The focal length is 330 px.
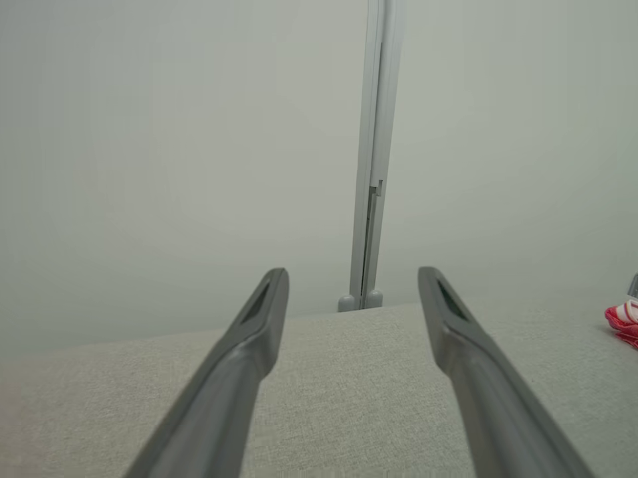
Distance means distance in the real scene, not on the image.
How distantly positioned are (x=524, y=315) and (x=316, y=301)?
422 millimetres

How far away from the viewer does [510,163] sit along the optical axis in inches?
28.47

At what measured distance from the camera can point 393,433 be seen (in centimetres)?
25.0

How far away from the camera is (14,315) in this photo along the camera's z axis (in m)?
0.598

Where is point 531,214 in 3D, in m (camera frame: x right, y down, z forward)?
(0.546, -0.062, 0.780)

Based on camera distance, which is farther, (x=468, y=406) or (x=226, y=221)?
(x=226, y=221)

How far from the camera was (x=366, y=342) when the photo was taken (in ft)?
1.205

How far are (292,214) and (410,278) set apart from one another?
335 millimetres

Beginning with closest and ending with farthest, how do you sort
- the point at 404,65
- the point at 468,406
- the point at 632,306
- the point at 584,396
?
the point at 468,406 < the point at 584,396 < the point at 632,306 < the point at 404,65

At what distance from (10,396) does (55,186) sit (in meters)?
0.355

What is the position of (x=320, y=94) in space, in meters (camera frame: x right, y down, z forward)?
(0.004, -0.262, 0.596)

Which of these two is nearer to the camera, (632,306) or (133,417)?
(133,417)

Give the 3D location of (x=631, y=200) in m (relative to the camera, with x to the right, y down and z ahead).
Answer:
(0.885, -0.110, 0.811)

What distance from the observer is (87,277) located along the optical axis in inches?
23.88

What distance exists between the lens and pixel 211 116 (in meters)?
0.568

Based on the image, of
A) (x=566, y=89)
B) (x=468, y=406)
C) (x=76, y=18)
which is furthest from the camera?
(x=566, y=89)

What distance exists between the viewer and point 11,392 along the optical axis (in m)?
0.313

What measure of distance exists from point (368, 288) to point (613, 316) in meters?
0.472

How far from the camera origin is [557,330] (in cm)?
38.4

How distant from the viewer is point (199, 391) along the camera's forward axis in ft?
0.222

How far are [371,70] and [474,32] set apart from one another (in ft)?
0.773

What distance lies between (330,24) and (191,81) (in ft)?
0.831

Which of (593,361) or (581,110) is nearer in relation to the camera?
(593,361)
